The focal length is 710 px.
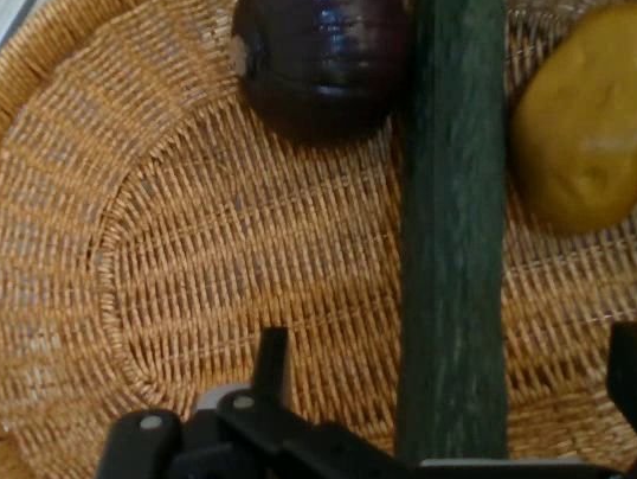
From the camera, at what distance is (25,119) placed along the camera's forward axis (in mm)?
318

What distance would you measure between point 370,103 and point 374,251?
69 mm

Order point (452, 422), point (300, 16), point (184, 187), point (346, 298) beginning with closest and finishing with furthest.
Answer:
point (452, 422)
point (300, 16)
point (346, 298)
point (184, 187)

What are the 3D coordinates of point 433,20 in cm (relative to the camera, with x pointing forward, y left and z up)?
(29.4, -4.7, 9.0)

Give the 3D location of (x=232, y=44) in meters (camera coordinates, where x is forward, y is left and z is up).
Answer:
(0.298, 0.036, 0.082)

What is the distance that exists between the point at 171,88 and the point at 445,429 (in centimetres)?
20.9

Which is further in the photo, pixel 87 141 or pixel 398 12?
pixel 87 141

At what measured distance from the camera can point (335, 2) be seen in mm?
275

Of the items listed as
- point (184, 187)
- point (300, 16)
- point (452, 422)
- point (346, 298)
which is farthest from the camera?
point (184, 187)

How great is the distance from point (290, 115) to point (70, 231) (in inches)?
4.98

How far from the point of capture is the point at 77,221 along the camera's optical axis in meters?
0.342

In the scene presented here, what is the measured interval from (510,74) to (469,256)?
110 mm

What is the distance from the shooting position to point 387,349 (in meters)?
0.311

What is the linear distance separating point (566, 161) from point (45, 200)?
0.229 metres

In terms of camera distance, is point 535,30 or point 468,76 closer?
point 468,76

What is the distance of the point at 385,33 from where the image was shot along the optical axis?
281 mm

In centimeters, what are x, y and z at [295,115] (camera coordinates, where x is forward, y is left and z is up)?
(29.0, 0.9, 5.0)

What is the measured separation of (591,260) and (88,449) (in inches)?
8.92

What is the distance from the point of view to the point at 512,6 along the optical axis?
0.325 meters

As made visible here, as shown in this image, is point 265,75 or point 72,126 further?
point 72,126

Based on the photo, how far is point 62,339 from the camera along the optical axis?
13.09 inches

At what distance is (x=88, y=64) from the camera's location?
325 millimetres

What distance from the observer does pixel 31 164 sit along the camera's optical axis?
0.327 metres
